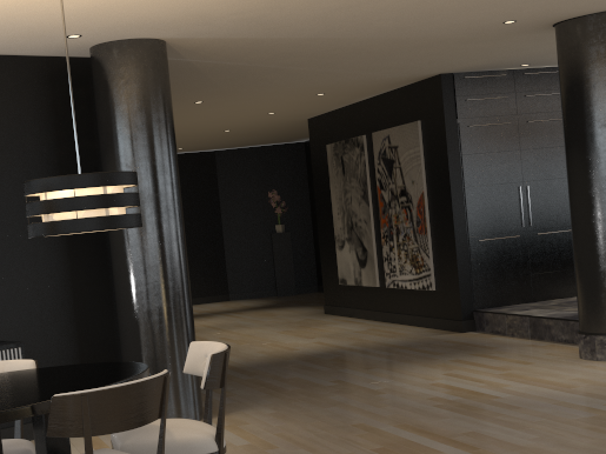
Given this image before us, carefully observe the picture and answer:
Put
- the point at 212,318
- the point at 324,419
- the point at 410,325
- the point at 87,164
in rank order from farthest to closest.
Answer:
1. the point at 212,318
2. the point at 410,325
3. the point at 87,164
4. the point at 324,419

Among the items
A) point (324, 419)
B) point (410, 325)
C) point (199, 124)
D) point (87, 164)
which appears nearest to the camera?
point (324, 419)

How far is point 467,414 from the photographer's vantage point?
6.85 meters

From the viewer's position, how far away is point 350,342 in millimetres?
11139

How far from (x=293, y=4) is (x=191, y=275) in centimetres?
1222

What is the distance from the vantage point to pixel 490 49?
32.2ft

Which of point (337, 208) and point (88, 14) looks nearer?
point (88, 14)

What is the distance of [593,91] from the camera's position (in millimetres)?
8452

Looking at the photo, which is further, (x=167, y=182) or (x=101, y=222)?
(x=167, y=182)

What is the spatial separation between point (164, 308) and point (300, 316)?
738 centimetres

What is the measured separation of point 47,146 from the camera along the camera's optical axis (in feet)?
24.4

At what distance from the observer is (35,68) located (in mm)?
7400

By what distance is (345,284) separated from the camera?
13.8 meters

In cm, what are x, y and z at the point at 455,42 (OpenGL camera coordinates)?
(129, 157, -913)

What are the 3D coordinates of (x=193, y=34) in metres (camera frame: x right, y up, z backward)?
(-0.77, 1.35, -7.33)

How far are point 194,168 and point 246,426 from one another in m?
11.9

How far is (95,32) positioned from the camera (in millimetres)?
6841

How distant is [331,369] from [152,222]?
2.79 metres

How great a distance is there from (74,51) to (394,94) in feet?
17.7

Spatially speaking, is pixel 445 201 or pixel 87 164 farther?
pixel 445 201

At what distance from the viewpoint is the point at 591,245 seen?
337 inches

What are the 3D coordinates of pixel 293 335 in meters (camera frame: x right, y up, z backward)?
(-0.11, -1.29, -12.28)

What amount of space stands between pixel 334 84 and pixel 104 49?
4.19 metres
